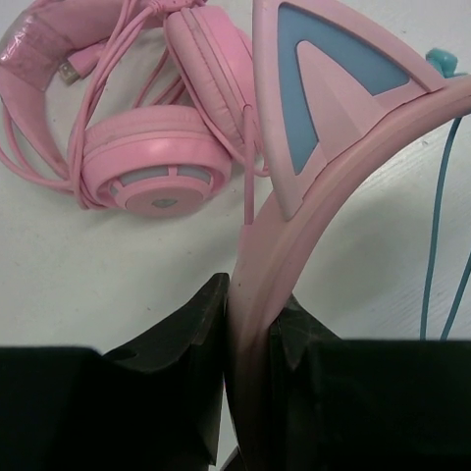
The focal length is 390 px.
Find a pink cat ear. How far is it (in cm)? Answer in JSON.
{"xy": [333, 73], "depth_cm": 8.3}
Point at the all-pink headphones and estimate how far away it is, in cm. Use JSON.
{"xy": [152, 161], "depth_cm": 22.7}
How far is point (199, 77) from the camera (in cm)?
22.1
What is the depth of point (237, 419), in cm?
10.0
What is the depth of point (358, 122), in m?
0.084
